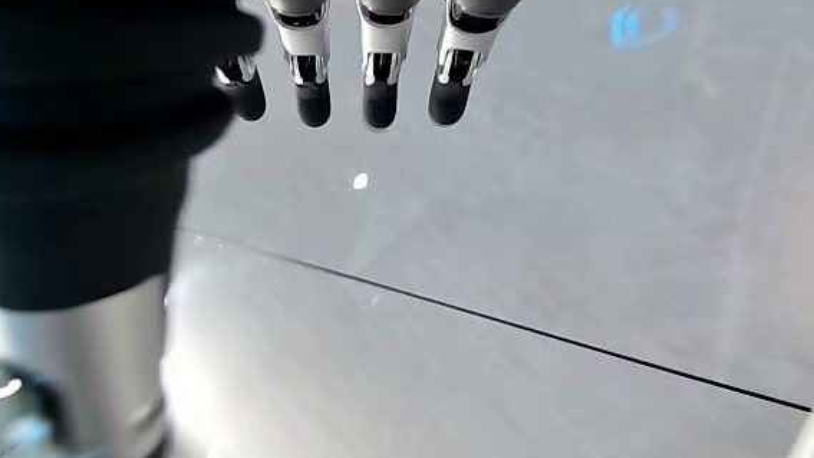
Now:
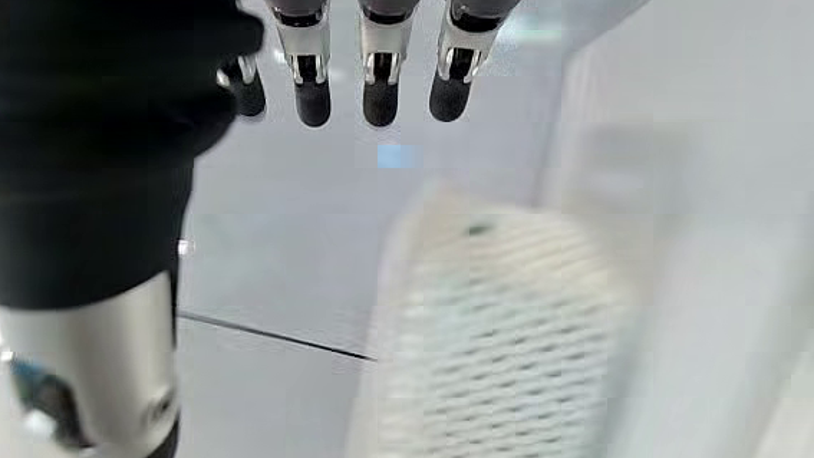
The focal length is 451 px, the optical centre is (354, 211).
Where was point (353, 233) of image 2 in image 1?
[625, 211]
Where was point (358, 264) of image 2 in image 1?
[631, 254]
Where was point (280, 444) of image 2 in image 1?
[514, 452]
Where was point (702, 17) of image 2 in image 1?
out of view
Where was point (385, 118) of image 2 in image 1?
on the gripper
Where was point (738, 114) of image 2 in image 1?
out of view
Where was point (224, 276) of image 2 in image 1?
[434, 259]
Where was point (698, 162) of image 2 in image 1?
out of view
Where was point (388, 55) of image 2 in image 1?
on the gripper
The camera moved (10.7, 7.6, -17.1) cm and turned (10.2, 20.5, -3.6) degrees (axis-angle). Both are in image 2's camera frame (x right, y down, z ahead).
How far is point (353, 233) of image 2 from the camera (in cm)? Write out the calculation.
In image 1: (625, 211)
Lens distortion: small
With the camera's turn undone = (625, 211) rotated by (-10.2, -20.5, 3.6) degrees = (437, 298)
Shift in x = 437 − 353 = 84 px
Pixels from centre = 437 − 354 = 83 px
Depth = (focal length × move right − pixels from centre × move ahead) / shift = (451 × 10.7 − 83 × (-17.1)) / 84 = (4825.7 − (-1419.3)) / 84 = 6245 / 84 = 74.3 cm
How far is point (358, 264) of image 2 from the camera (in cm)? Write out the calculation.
In image 1: (631, 254)
Lens distortion: small
With the camera's turn undone = (631, 254) rotated by (-10.2, -20.5, 3.6) degrees = (442, 338)
Shift in x = 442 − 358 = 84 px
Pixels from centre = 442 − 354 = 88 px
Depth = (focal length × move right − pixels from centre × move ahead) / shift = (451 × 10.7 − 88 × (-17.1)) / 84 = (4825.7 − (-1504.8)) / 84 = 6330.5 / 84 = 75.4 cm
